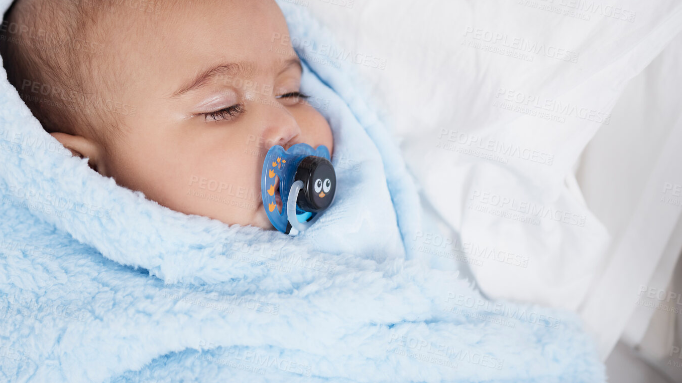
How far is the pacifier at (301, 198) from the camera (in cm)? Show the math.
Edges: (301, 142), (300, 230)
Actual size ~ 4.1 cm
Size in the image = sqrt((301 - 300)**2 + (230 - 142)**2) = 88 px
Focal length ~ 1400 px
Depth = focal length * actual size / size in the image = 1400 * 4.1 / 88 = 65.2 cm
